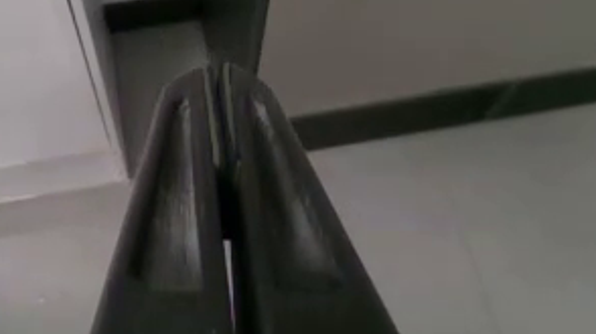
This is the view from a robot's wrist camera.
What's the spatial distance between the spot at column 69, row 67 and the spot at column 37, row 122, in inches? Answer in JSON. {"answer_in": 5.1}
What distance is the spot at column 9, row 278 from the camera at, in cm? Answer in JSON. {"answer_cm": 105.6}
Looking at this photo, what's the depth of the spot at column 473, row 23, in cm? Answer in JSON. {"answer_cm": 92.7}
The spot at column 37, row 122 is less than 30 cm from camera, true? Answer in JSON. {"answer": false}
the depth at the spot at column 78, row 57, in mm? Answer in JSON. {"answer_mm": 702}
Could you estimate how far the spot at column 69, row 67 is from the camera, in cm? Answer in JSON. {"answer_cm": 71.4}
